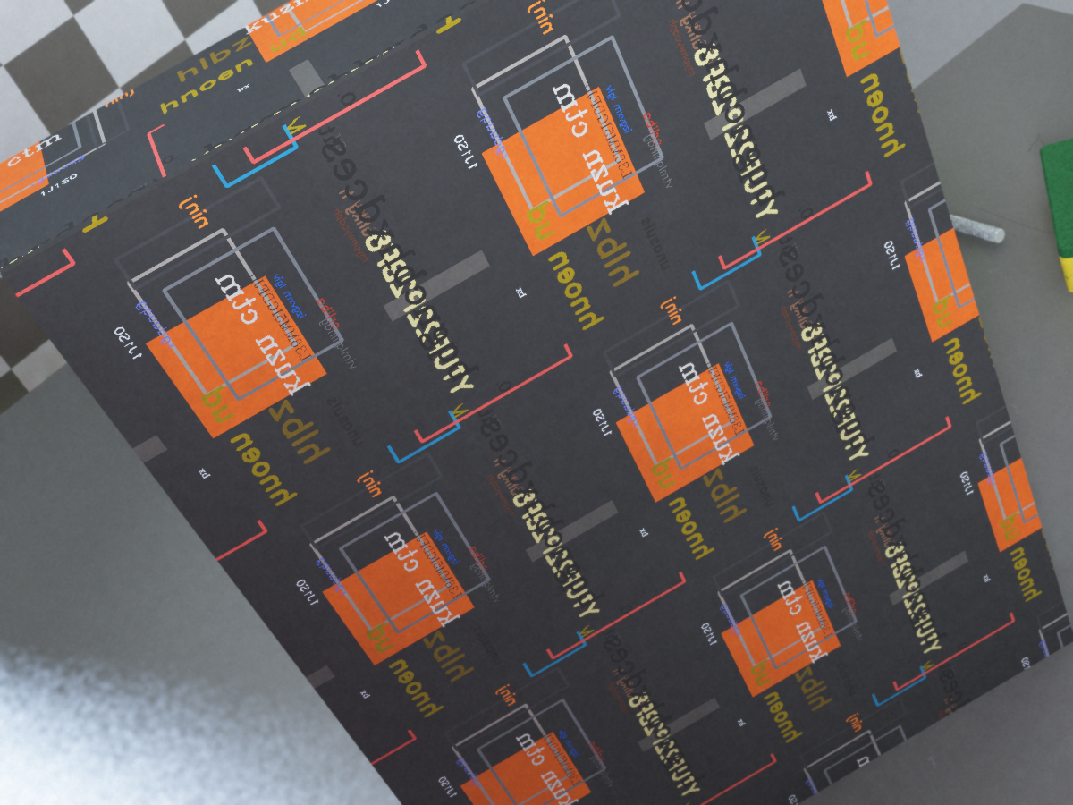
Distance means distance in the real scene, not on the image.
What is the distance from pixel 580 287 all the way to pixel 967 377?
0.396 feet

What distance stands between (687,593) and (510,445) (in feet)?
0.25

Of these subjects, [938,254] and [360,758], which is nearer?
[938,254]

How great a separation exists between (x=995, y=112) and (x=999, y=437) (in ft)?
1.05

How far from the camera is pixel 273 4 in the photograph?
0.96 metres

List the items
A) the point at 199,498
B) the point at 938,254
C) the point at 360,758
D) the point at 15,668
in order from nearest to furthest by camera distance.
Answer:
the point at 199,498, the point at 938,254, the point at 360,758, the point at 15,668

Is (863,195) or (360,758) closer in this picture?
(863,195)

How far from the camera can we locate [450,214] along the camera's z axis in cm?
36.5

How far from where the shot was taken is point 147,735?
0.66 m

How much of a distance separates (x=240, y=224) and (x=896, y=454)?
0.640ft

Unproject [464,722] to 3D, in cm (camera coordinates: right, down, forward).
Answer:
(-1.9, 8.6, 44.4)

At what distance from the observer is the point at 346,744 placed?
0.61 m

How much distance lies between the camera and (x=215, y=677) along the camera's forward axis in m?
0.66

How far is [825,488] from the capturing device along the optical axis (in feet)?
1.46

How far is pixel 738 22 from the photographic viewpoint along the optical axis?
36.4 centimetres

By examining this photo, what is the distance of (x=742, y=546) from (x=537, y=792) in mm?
94

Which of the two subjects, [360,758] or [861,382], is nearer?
[861,382]

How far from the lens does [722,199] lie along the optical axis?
387mm

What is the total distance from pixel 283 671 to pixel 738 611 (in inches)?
9.97

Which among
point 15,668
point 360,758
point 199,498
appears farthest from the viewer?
point 15,668

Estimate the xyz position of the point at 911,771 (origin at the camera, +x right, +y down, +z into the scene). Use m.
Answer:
(0.115, 0.113, 0.502)

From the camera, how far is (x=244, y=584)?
1.304ft

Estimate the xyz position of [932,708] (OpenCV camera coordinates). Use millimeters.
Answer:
(122, 94, 507)
